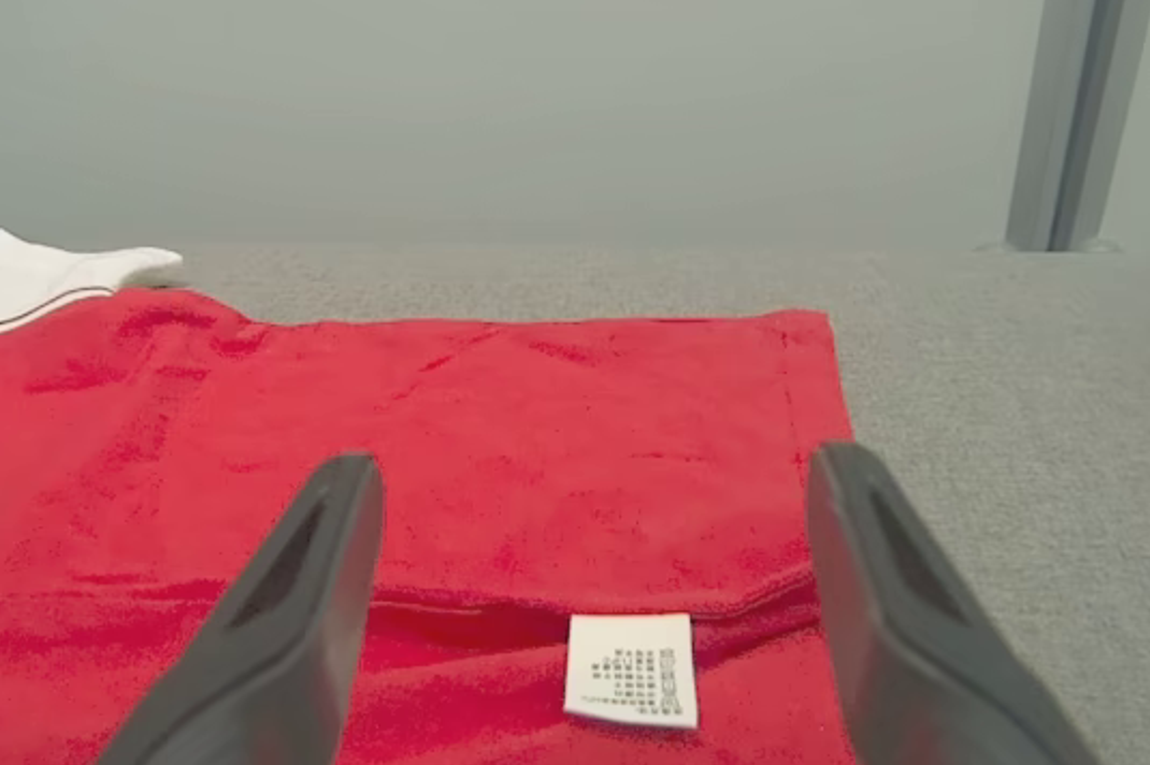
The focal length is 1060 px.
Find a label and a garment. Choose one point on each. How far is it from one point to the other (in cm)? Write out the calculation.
Label: pixel (630, 671), depth ~ 21.6 cm
Garment: pixel (173, 538), depth ~ 27.9 cm
Difference in the image plane ~ 11.9 cm
Depth difference = 27.9 - 21.6 = 6.3 cm
Total distance = sqrt(difference in the image plane**2 + depth difference**2) = sqrt(11.9**2 + 6.3**2) = 13.5 cm
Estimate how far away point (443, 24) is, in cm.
71.7
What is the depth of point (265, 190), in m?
0.80
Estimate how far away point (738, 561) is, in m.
0.26
